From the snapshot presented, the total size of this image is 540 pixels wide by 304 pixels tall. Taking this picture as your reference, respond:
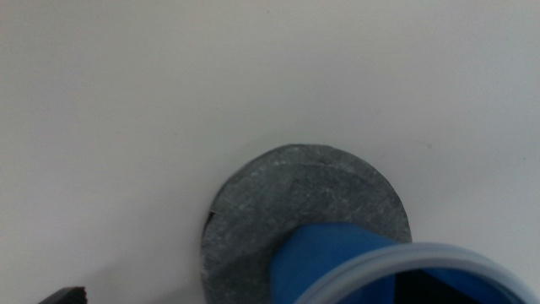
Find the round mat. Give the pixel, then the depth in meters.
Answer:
[287,190], 0.163 meters

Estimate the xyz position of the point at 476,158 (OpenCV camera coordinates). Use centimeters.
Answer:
(9.2, 0.2, 17.1)

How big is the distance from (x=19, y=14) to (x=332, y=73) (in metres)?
0.121

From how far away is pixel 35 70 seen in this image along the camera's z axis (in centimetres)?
14.6

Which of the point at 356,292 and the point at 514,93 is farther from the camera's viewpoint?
the point at 514,93

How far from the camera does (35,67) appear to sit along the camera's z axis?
146 mm

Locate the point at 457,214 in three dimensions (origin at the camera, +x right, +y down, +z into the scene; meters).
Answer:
(0.086, 0.028, 0.175)

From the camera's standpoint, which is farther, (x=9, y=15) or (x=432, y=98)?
(x=432, y=98)

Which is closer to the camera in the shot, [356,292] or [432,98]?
[356,292]

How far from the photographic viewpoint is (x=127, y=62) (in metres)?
0.148

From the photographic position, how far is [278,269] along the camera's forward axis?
160 mm

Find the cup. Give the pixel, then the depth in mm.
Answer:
(337,248), 153 mm

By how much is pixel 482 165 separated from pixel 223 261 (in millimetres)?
122

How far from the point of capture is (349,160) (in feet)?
0.538

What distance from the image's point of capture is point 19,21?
0.142 metres

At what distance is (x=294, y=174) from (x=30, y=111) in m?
0.107

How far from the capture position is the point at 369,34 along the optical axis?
156 millimetres

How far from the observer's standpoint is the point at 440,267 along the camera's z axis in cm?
17.9
